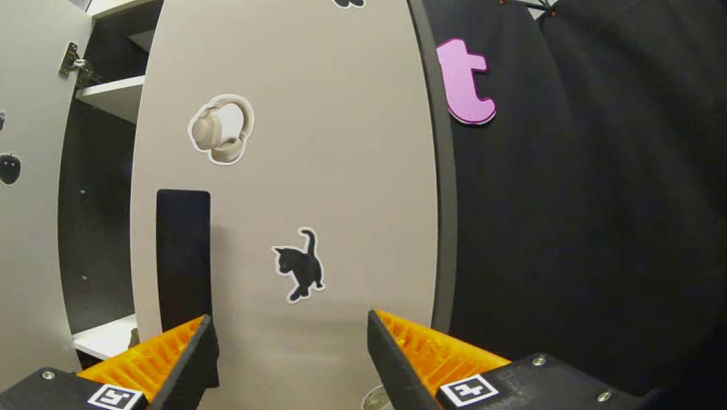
Nearer to camera: the spot at 510,316, or the spot at 296,175?
Answer: the spot at 296,175
Estimate how far from the lens the spot at 532,253 is. I need it in centimeters.
Answer: 70.5 centimeters
How far from the camera would you say the spot at 262,139 is (centimeters)?
Answer: 23.4 centimeters
Measure the spot at 510,316 to the spot at 262,139, straight line. I need it in centimeters.
Answer: 75.2 centimeters
Let me know the depth of the spot at 53,203. I need it in centimeters.
Answer: 28.2 centimeters
Need depth of the spot at 409,272 from the camera. I need it in centimeters.
Answer: 27.7 centimeters
